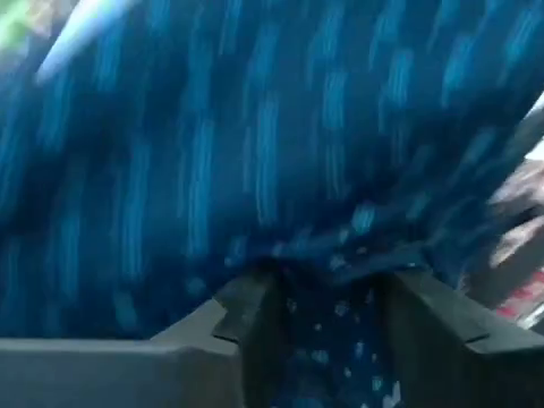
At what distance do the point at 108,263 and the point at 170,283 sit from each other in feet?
0.051

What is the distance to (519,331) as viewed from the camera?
5.9 centimetres

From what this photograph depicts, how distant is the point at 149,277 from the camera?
0.301 ft

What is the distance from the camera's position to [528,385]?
1.73 inches

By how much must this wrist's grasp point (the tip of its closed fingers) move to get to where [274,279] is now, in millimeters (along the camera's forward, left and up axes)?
(-22, 18, 2)

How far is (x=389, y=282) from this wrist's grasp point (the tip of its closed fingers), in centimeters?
2.3

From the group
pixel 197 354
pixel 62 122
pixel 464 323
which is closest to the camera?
pixel 197 354

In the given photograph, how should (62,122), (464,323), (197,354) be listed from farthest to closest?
(62,122) → (464,323) → (197,354)

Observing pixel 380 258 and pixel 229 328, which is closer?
pixel 229 328

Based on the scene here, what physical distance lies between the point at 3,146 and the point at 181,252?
0.048m

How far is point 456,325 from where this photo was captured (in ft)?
0.203

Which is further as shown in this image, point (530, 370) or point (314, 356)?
point (314, 356)

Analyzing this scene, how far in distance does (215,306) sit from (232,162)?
3.7 cm

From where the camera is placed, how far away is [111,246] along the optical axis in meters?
0.092

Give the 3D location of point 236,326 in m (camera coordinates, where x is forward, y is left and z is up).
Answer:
(0.063, 0.006, -0.021)

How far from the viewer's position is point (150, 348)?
35 mm

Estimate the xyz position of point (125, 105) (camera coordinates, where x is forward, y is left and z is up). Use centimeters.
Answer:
(9.0, 3.5, 2.3)

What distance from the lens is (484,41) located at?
0.076 m

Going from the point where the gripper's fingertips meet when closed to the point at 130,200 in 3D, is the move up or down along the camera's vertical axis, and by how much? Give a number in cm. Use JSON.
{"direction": "up", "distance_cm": 2.1}

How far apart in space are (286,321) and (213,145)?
50 millimetres

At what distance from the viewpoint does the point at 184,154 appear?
0.095 metres

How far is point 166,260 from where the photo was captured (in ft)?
0.311

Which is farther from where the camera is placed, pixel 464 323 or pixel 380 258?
pixel 380 258

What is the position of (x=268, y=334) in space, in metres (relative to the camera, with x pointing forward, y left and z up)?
(0.079, 0.001, -0.028)

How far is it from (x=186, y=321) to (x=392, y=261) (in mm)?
49
